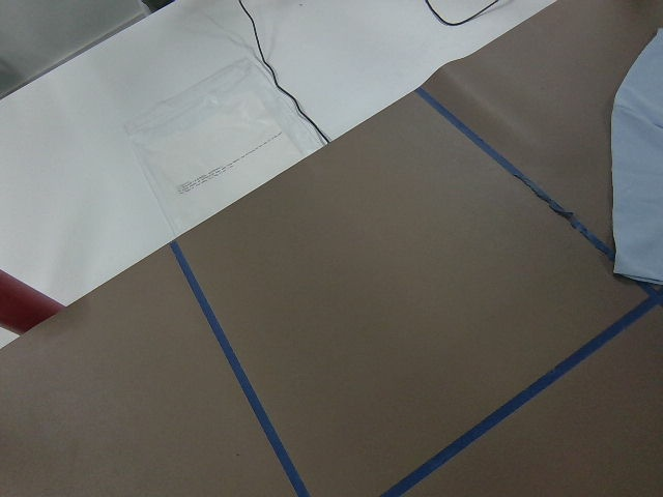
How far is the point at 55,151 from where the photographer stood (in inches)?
36.55

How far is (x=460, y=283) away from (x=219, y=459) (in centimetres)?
31.6

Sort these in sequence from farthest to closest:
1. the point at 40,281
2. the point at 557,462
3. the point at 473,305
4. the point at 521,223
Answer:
the point at 40,281 > the point at 521,223 > the point at 473,305 > the point at 557,462

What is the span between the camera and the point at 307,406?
502mm

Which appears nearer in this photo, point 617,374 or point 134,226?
point 617,374

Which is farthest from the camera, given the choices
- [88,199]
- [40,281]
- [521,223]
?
[88,199]

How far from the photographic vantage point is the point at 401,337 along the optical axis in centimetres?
51.7

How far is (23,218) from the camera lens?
858 mm

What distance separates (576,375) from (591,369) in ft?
0.050

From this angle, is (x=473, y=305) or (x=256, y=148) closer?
(x=473, y=305)

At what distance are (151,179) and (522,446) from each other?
2.306 feet

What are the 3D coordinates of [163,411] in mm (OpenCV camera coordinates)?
(-186, 176, 530)

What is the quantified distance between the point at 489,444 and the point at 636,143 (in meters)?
0.397

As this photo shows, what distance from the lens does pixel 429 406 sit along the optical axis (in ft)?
1.572

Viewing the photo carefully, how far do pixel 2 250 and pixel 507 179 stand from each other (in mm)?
827

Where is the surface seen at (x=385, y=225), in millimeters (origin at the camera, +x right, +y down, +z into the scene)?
(66, -32, 587)

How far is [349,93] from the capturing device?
851mm

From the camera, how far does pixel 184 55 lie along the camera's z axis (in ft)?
3.254

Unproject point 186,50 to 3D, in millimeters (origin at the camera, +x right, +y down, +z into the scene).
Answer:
(-301, -418, 998)

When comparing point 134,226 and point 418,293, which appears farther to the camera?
point 134,226

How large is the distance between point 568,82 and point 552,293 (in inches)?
12.15

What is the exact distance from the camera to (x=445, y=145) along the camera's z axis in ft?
2.056

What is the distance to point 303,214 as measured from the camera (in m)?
0.617
